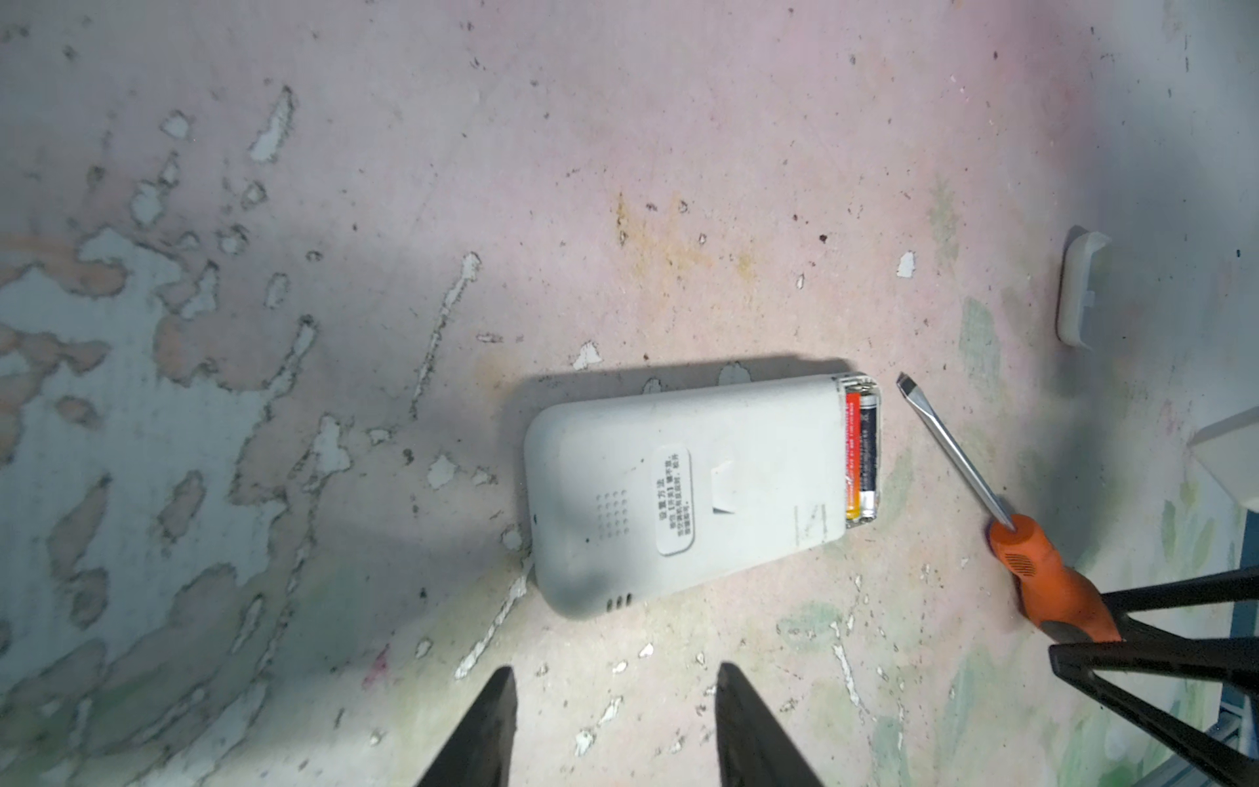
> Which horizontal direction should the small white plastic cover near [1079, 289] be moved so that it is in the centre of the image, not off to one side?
Left.
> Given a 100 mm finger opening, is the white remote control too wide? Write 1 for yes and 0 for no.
0
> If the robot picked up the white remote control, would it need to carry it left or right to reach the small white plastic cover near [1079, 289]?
Right.
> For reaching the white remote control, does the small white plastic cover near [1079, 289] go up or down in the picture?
Down.
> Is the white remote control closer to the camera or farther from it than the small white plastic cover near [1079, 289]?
Closer.
